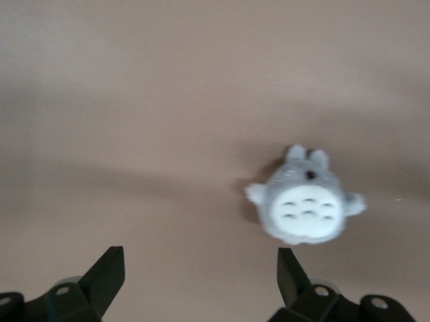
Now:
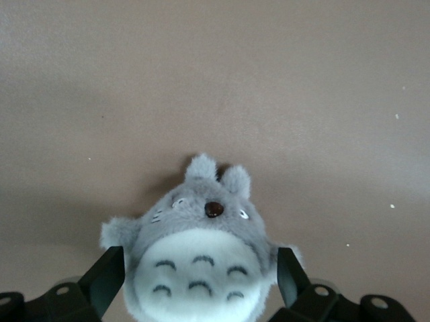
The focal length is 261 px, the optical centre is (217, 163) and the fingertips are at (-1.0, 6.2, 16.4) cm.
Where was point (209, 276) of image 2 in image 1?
[313, 208]
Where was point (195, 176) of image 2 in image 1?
[294, 157]
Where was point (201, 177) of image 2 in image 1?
[297, 158]
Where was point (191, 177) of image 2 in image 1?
[291, 158]
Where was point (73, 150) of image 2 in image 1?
[222, 148]
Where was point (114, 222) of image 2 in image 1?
[251, 186]
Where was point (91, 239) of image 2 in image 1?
[239, 195]
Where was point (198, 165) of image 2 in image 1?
[294, 151]
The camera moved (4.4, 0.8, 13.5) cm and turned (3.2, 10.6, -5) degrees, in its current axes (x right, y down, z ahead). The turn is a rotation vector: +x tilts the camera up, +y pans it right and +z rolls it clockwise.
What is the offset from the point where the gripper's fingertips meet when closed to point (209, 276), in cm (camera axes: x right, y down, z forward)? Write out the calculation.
Same point in image 1: (313, 208)
Lens distortion: small
Corrected for the turn = (313, 208) rotated by (-3.2, -10.6, 5) degrees = (257, 227)
Disparity in y = 227 - 276 = -49 px
Pixels from centre = 227 - 163 = 64 px
Depth = (focal length * move down - pixels from centre * move ahead) / disparity = (261 * 0.8 - 64 * 13.5) / (-49) = (208.8 - 864) / (-49) = -655.2 / (-49) = 13.4 cm
Right of the camera = (x - centre x) * depth / focal length = (209 - 217) * 13.4 / 261 = -0.4 cm
Down from the camera = (y - centre y) * depth / focal length = (276 - 163) * 13.4 / 261 = 5.8 cm
Offset = (right, down, depth) - fingertips = (-0.4, 5.8, 13.4) - (-1.0, 6.2, 16.4) = (0.6, -0.4, -3.0) cm
Between the fingers? maybe
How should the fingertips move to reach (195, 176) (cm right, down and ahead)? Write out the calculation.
Same point in image 1: (294, 157)
Lens distortion: small
Corrected for the turn = (294, 157) rotated by (-3.2, -10.6, 5) degrees = (243, 176)
Disparity in x = 243 - 195 = 48 px
Pixels from centre = 243 - 217 = 26 px
Depth = (focal length * move right - pixels from centre * move ahead) / disparity = (261 * 4.4 - 26 * 13.5) / 48 = (1148.4 - 351) / 48 = 797.4 / 48 = 16.6 cm
Right of the camera = (x - centre x) * depth / focal length = (195 - 217) * 16.6 / 261 = -1.4 cm
Down from the camera = (y - centre y) * depth / focal length = (176 - 163) * 16.6 / 261 = 0.8 cm
Offset = (right, down, depth) - fingertips = (-1.4, 0.8, 16.6) - (-1.0, 6.2, 16.4) = (-0.4, -5.4, 0.2) cm
Between the fingers? no
